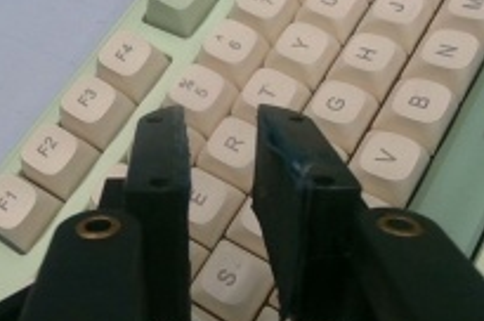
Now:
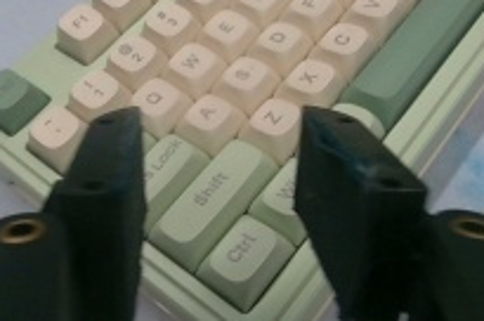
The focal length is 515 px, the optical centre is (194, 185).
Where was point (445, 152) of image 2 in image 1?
out of view
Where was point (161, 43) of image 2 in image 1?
hidden
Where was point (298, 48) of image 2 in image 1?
hidden
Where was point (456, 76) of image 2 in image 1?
out of view
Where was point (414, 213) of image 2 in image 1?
on the gripper
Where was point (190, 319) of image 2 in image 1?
out of view
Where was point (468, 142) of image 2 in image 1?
out of view
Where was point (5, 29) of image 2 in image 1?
out of view
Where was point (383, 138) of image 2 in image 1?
out of view
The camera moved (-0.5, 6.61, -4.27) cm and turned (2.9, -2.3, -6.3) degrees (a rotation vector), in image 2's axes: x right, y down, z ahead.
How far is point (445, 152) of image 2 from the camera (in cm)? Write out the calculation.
In image 1: out of view, so can't triangulate
Estimated depth ~ 17.0 cm
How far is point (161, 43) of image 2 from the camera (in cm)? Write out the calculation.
In image 1: hidden, so can't triangulate
Estimated depth ~ 18.2 cm
